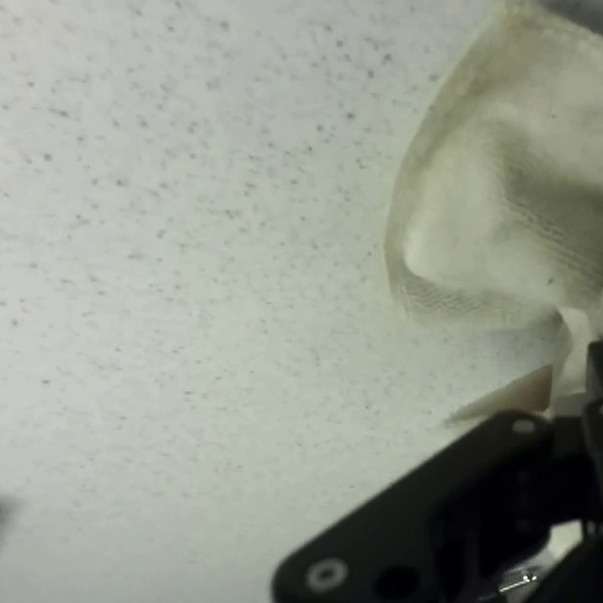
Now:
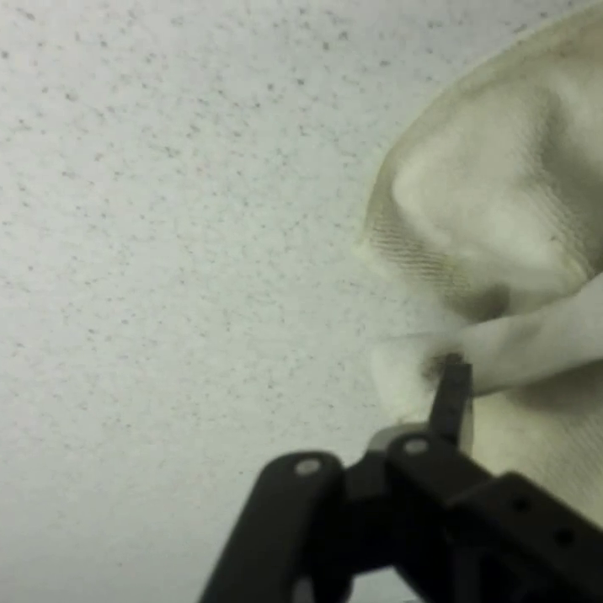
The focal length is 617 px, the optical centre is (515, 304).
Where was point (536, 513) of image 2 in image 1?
on the gripper
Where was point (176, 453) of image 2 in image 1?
[288, 480]
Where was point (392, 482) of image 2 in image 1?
on the gripper
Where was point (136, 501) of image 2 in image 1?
[259, 527]
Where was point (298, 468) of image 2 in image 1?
on the gripper
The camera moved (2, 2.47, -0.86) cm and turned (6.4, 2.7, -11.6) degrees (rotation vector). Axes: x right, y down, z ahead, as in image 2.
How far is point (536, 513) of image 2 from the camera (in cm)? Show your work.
Match in image 1: it moves with the camera, so can't triangulate
Estimated depth: about 9.0 cm
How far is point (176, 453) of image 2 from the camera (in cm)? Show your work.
Match in image 1: (288, 480)
Lens distortion: small
Without the rotation = (288, 480) rotated by (-6.4, -2.7, 11.6) degrees = (206, 505)
Parallax in y = 505 - 453 = 52 px
Pixels from centre = 505 - 304 = 201 px
Depth = (focal length * move down - pixels from centre * move ahead) / parallax = (617 * 2.47 - 201 * (-0.86)) / 52 = (1523.99 - (-172.86)) / 52 = 1696.85 / 52 = 32.6 cm
